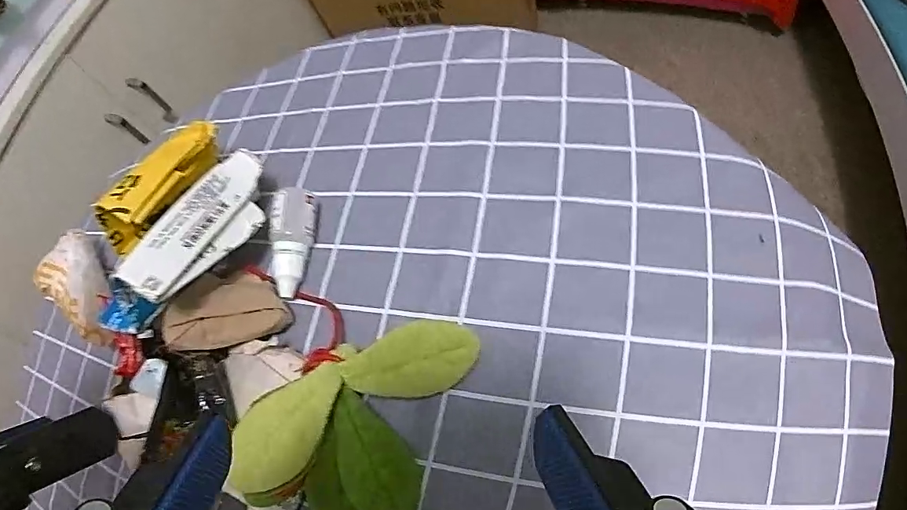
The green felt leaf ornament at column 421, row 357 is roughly 0.032 m across.
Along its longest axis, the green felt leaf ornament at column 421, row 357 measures 0.060 m.
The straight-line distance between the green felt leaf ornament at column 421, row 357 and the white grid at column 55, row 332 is 0.321 m.
